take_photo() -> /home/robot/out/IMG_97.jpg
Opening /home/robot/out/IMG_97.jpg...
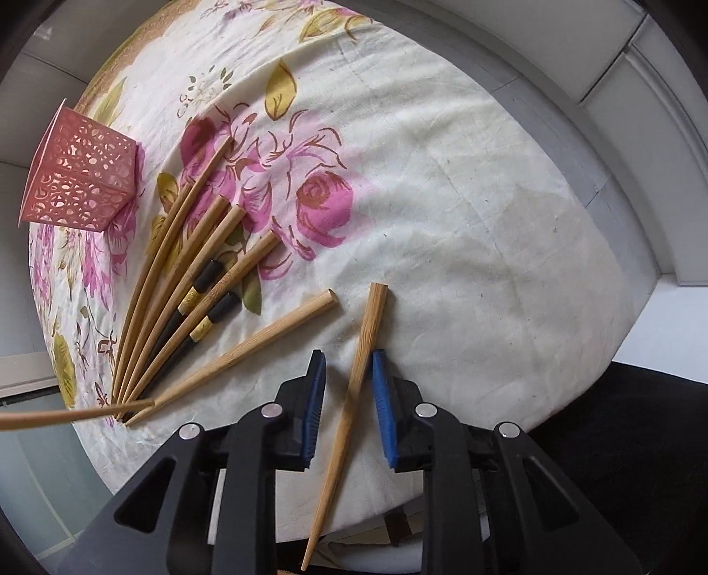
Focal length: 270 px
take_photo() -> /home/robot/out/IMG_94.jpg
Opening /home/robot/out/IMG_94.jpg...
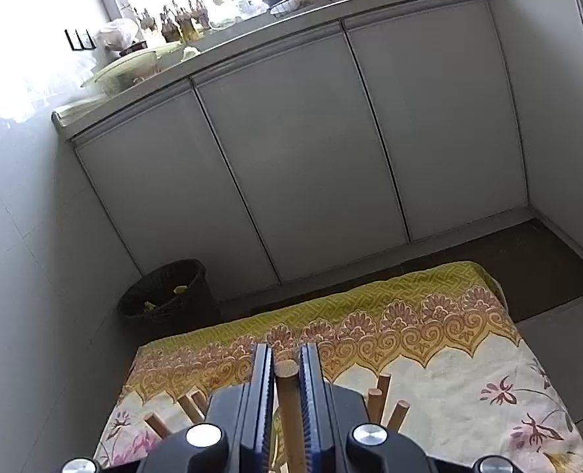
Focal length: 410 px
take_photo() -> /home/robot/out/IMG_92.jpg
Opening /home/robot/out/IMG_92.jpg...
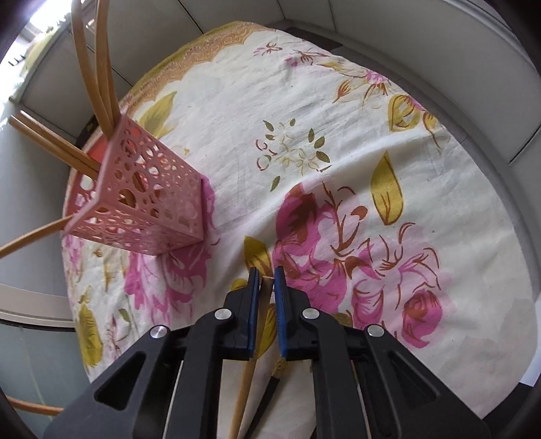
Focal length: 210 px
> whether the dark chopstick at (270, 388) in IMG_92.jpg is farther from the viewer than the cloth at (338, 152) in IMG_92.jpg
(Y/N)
N
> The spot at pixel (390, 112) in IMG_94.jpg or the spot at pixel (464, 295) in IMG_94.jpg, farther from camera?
the spot at pixel (390, 112) in IMG_94.jpg
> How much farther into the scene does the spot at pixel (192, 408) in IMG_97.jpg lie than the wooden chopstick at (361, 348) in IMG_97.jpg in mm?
26 mm
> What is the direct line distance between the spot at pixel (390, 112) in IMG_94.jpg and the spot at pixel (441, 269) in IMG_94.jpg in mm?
531 mm
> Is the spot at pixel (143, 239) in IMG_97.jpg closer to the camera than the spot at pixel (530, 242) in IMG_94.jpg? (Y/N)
Y
